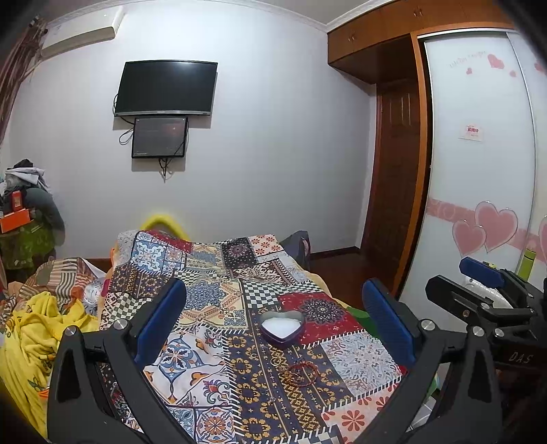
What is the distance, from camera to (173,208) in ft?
4.737

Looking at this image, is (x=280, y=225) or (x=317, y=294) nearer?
(x=317, y=294)

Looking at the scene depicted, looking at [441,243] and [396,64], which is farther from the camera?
[396,64]

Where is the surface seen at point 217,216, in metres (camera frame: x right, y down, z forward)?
(-0.448, -0.033, 1.605)

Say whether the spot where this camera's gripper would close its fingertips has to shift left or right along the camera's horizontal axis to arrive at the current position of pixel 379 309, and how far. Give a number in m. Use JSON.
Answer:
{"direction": "right", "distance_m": 0.052}

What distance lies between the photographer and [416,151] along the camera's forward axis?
4.825 feet

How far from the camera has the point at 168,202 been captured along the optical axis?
4.636ft

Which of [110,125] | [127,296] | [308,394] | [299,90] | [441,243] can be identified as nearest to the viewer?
[308,394]

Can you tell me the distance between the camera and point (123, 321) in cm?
6.3

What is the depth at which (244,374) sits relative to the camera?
29.6 centimetres

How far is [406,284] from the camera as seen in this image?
3.797 ft

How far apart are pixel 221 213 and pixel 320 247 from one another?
1.104 metres

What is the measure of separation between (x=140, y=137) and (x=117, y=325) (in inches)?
58.95

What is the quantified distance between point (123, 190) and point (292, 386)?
156.6cm

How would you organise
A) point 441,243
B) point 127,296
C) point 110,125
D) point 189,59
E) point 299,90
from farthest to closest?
point 299,90, point 189,59, point 110,125, point 441,243, point 127,296

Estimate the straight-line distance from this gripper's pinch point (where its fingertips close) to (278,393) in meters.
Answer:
0.279

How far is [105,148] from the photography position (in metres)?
1.087

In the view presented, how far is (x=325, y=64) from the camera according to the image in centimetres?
161.4

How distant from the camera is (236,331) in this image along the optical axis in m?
0.418

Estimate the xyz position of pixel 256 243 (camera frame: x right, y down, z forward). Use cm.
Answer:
(-8.3, 11.1, 98.8)

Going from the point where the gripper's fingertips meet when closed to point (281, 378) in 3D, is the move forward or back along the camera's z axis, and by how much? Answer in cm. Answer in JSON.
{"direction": "forward", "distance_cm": 16.2}

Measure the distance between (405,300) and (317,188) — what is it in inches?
49.22

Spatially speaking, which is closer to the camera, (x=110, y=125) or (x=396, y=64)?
(x=110, y=125)

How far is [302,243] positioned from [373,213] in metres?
0.958

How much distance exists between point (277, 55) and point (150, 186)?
1512 mm

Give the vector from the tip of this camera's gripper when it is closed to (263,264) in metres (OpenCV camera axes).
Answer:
(-0.045, 0.150, 0.736)

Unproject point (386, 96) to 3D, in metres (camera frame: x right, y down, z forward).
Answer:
(1.184, -1.318, 1.713)
